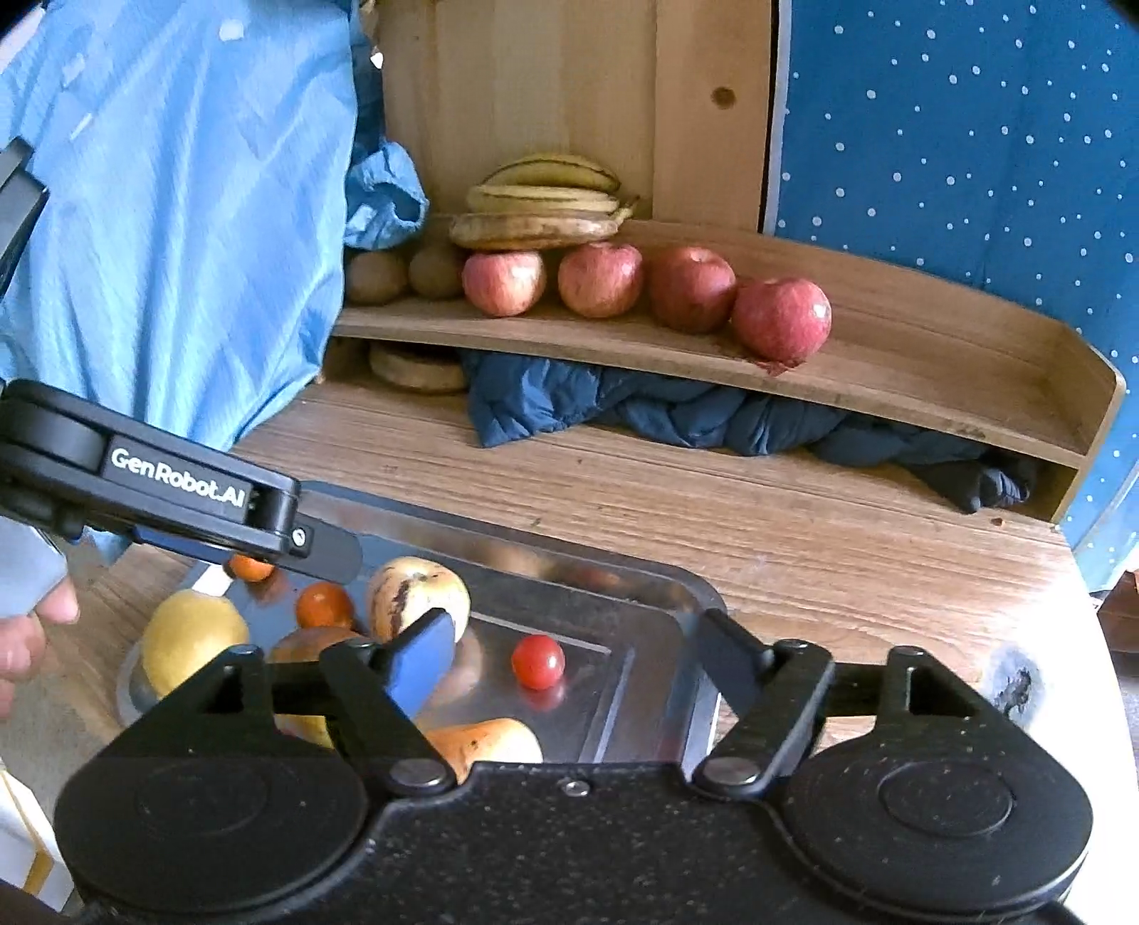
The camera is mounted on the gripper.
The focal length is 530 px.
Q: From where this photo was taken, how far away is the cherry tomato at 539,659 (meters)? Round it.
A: ~0.23 m
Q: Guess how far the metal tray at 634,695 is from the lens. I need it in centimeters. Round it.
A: ~23 cm
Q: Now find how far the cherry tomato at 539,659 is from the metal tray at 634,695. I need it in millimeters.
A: ~47 mm
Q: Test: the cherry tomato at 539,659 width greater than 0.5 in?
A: yes
